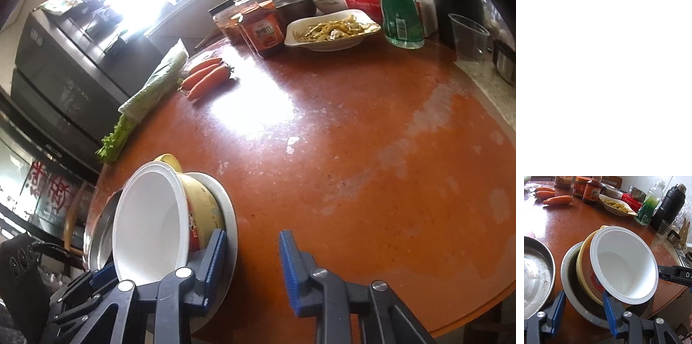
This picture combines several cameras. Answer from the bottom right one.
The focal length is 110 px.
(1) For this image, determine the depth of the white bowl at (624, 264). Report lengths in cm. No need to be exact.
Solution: 18 centimeters
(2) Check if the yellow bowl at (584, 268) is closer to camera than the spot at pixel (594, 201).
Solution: Yep
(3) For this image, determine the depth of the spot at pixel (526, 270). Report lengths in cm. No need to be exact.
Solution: 13 centimeters
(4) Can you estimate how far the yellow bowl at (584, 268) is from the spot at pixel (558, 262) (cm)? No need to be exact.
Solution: 8 centimeters
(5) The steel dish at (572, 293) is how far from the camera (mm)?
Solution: 108 millimeters
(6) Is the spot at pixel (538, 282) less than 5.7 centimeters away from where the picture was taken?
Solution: Nope
